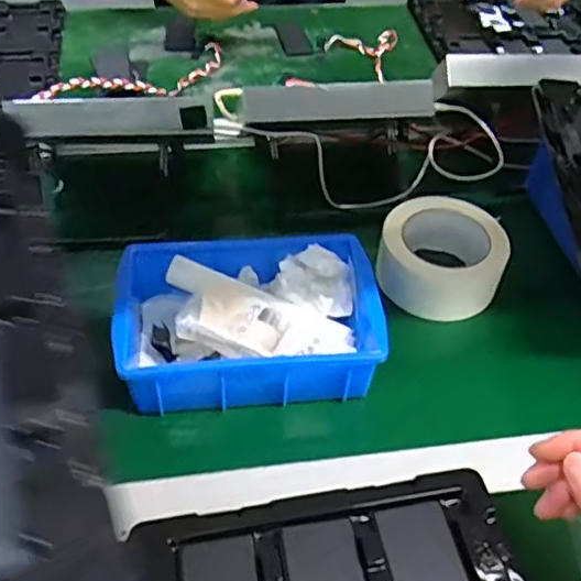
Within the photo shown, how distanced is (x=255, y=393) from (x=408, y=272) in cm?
17.3

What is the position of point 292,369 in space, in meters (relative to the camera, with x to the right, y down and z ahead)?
(0.001, 0.058, 0.481)

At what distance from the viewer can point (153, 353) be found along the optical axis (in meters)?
0.527

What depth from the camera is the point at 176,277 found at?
0.520 meters

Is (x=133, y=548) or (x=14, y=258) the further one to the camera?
(x=133, y=548)

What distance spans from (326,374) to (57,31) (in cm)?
66.3

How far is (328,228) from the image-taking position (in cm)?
67.0

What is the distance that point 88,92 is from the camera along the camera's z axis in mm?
736

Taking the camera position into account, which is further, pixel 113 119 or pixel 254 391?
pixel 113 119

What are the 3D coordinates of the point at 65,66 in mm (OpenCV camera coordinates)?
(-284, -282, 827)

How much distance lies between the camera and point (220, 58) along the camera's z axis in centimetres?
84.7

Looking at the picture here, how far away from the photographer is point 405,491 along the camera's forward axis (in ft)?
1.329

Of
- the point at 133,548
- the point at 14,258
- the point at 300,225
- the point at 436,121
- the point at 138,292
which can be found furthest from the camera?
the point at 436,121

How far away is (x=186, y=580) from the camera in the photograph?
1.200ft

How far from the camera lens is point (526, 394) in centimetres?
58.3

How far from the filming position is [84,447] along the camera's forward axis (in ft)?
0.744

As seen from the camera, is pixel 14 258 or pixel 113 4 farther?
pixel 113 4

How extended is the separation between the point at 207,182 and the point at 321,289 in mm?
221

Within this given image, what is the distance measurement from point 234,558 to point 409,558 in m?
0.101

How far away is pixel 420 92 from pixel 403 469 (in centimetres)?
37.1

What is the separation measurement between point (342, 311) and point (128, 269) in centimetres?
17.6

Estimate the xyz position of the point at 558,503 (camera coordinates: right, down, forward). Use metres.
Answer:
(0.153, 0.121, 0.373)

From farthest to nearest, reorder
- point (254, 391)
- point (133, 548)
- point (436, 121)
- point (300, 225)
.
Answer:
1. point (436, 121)
2. point (300, 225)
3. point (254, 391)
4. point (133, 548)
